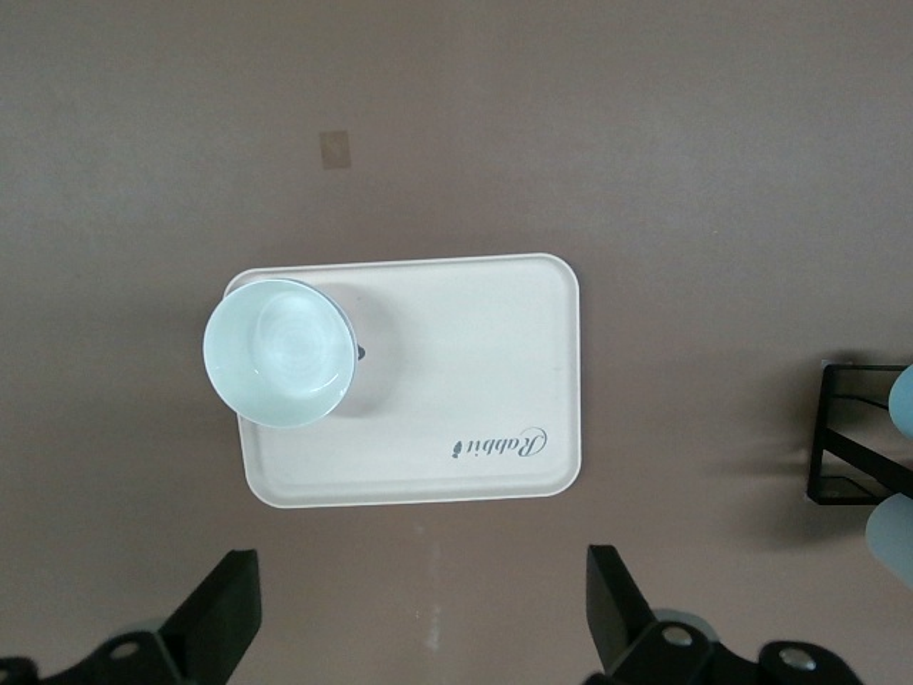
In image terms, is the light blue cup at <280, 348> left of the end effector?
yes

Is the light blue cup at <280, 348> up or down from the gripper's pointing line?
up

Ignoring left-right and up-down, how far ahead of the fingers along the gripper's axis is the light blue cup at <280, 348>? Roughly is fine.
32 centimeters

